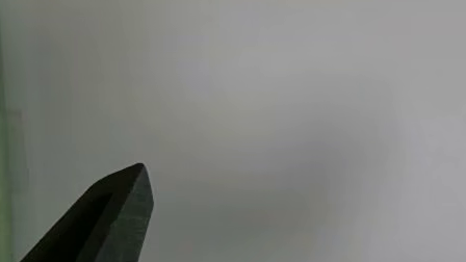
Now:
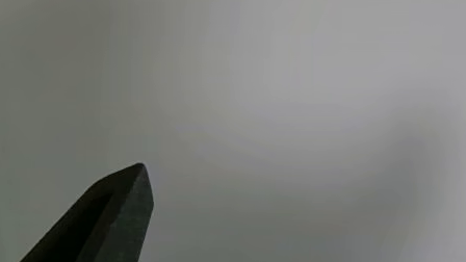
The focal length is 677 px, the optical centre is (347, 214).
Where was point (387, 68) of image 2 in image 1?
[370, 114]
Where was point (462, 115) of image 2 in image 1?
[428, 158]
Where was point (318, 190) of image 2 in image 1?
[305, 210]
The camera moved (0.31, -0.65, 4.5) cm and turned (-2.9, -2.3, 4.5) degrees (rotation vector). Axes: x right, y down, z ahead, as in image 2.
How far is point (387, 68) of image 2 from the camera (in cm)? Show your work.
In image 1: (370, 114)
Lens distortion: small
Without the rotation = (370, 114) rotated by (2.9, 2.3, -4.5) degrees = (388, 76)
Disparity in y = 76 - 68 = 8 px, too small to triangulate
Estimated depth ≈ 22.2 cm
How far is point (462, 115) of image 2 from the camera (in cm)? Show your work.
In image 1: (428, 158)
Lens distortion: small
Without the rotation = (428, 158) rotated by (2.9, 2.3, -4.5) degrees = (450, 116)
Disparity in x = 450 - 462 = -12 px
Pixels from centre = 450 - 347 = 103 px
Depth = (focal length * move right - pixels from centre * move ahead) / disparity = (677 * 0.31 - 103 * 4.5) / (-12) = (209.87 - 463.5) / (-12) = -253.63 / (-12) = 21.1 cm
